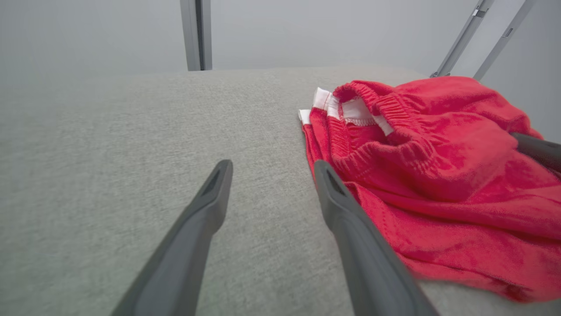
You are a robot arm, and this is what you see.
From where the picture was taken, the spot at pixel column 491, row 197 is about 0.124 m away.
The spot at pixel column 218, row 24 lies at roughly 0.502 m from the camera.
The depth at the spot at pixel column 230, row 127 is 0.178 m.
The distance from the camera to the spot at pixel column 105, row 245 is 0.097 m.
